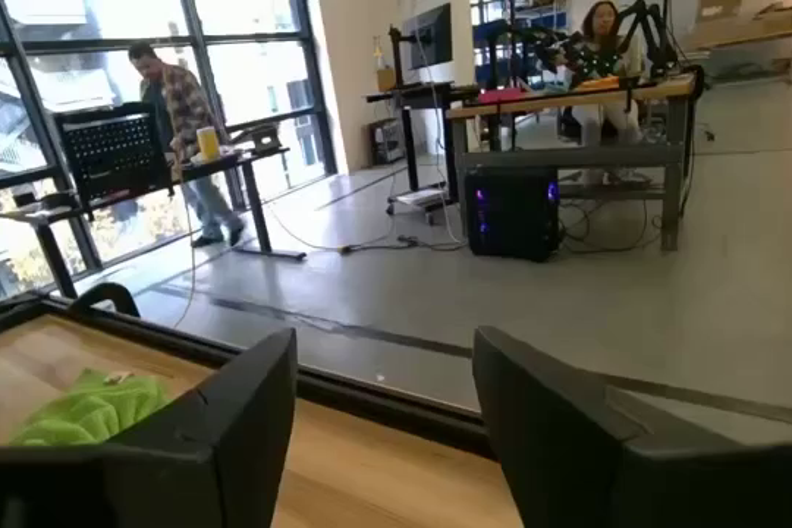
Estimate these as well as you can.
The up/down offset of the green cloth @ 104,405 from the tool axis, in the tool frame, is 7 inches down.
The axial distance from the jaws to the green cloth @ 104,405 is 9 inches.
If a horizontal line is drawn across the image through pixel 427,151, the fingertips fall below it.
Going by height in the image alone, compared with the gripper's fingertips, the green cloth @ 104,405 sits lower.
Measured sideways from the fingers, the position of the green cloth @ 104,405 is 8 inches left.
